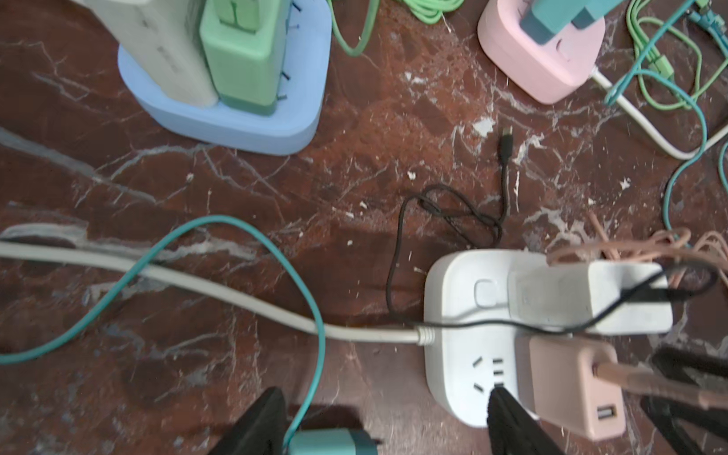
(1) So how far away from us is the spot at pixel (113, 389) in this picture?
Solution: 157 mm
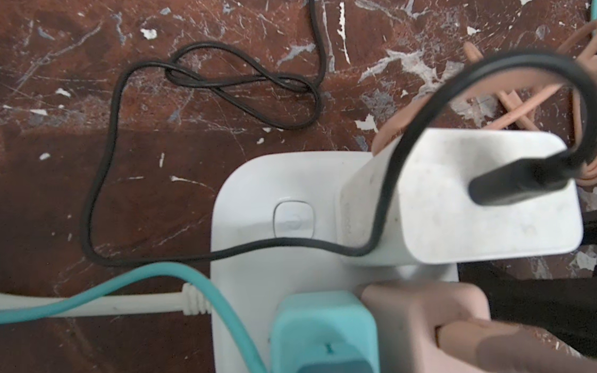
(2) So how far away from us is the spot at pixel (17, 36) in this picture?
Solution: 160 mm
